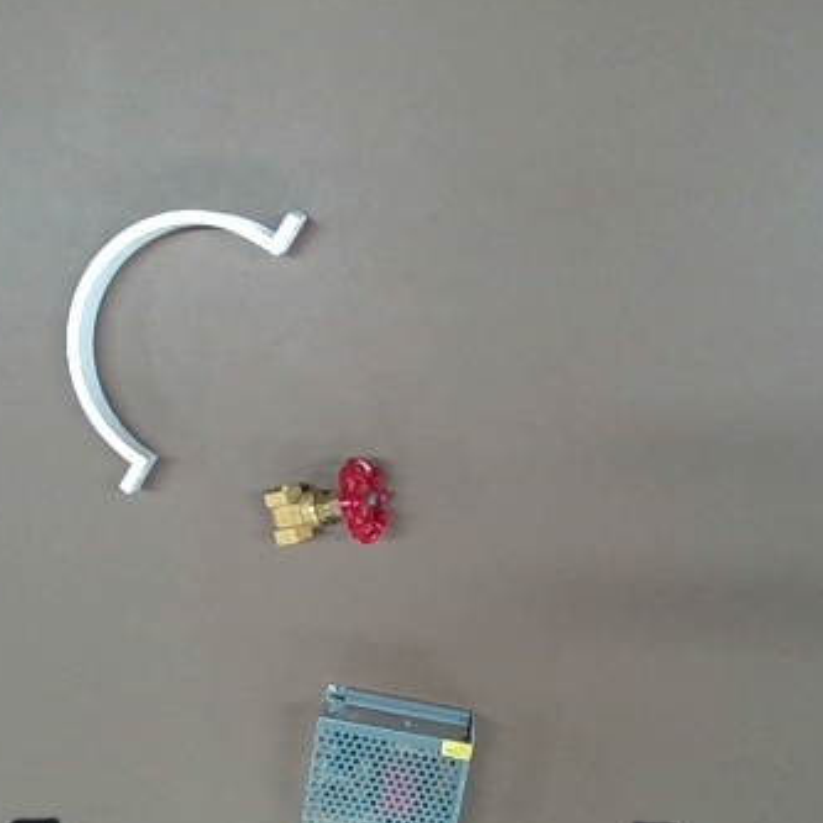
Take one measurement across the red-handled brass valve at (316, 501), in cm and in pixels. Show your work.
Actual size ≈ 7.6 cm
Opposite edges: (265, 503), (389, 499)
Apparent size = √((389 - 265)² + (503 - 499)²) = 124 px
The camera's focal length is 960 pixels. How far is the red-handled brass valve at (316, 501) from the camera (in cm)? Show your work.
Depth = focal length · actual size / apparent size = 960 · 7.6 / 124 = 58.8 cm
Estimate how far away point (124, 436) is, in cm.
59.0
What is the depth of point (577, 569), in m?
0.610
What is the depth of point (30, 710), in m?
0.652
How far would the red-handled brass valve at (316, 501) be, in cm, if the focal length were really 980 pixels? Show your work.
Depth = focal length · actual size / apparent size = 980 · 7.6 / 124 = 60.1 cm
